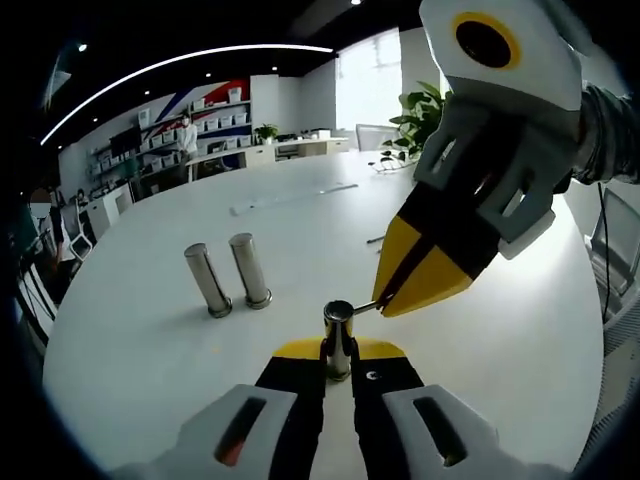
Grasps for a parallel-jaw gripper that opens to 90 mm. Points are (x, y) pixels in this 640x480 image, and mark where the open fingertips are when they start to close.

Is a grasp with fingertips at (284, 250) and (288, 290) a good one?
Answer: No

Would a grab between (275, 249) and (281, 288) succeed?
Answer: No

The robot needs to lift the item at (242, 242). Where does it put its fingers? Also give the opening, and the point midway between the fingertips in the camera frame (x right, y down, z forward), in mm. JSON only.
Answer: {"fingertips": [[229, 266], [272, 275]], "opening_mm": 44, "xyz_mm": [-68, 22, 163]}

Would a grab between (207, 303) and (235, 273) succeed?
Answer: No

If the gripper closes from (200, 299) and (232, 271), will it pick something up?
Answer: No

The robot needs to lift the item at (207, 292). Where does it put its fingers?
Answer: [[186, 290], [228, 270]]

